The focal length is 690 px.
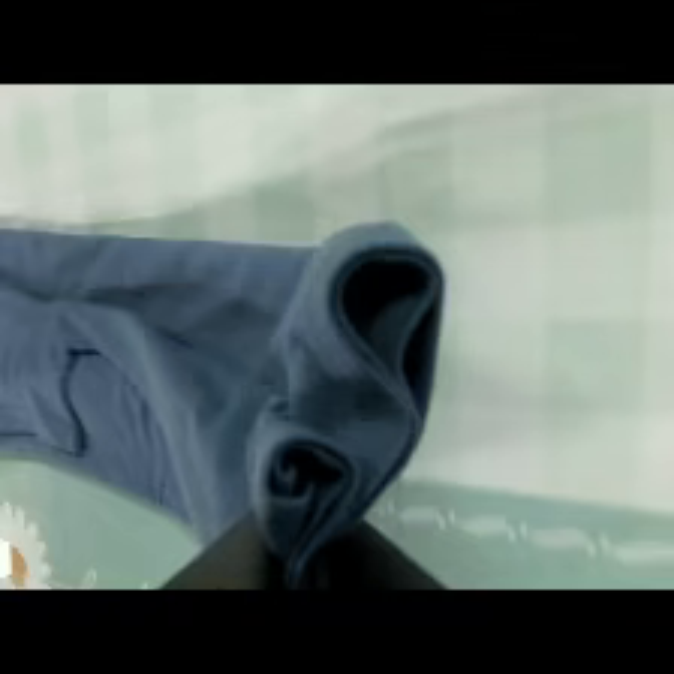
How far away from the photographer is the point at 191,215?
0.404m

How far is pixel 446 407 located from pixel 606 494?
78 mm

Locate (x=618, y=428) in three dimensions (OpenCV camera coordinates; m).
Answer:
(0.133, 0.022, 0.282)

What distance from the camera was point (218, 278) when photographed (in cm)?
39.1

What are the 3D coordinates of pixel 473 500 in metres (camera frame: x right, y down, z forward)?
(0.087, 0.061, 0.331)

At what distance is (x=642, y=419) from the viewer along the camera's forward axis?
0.275m

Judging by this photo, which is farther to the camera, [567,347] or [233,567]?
[567,347]

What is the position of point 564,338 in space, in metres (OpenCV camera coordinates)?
(0.113, -0.015, 0.287)

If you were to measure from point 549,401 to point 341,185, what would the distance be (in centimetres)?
14.0

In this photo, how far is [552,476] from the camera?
0.304m

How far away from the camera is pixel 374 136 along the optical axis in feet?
1.041

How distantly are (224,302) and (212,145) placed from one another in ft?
0.283

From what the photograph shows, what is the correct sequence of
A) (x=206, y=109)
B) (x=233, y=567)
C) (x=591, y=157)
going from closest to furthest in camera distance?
1. (x=233, y=567)
2. (x=591, y=157)
3. (x=206, y=109)

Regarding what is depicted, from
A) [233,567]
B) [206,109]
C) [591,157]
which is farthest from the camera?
[206,109]

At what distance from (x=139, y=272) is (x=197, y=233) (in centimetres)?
4.7

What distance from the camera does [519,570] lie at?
0.323m

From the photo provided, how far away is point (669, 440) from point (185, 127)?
0.294m

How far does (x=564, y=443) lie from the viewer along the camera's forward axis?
0.297 meters

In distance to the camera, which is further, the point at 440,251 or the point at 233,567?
the point at 440,251

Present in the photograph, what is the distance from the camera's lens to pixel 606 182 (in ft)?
0.849

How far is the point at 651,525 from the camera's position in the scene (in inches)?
11.11

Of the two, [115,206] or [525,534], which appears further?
[115,206]

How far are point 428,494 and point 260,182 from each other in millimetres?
184
